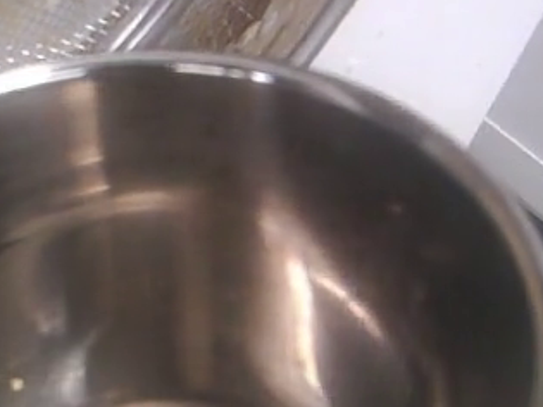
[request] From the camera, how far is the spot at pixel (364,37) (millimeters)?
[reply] 307
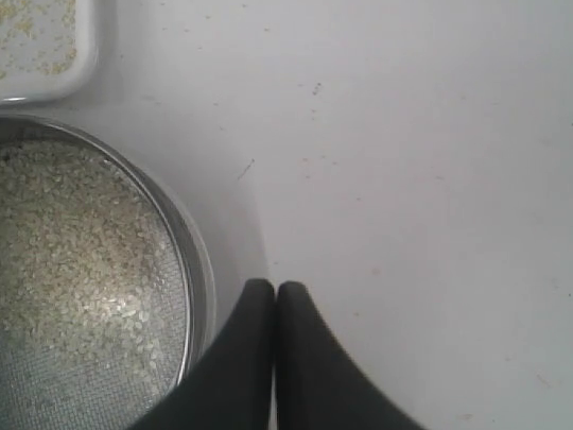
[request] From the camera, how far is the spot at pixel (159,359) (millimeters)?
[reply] 318
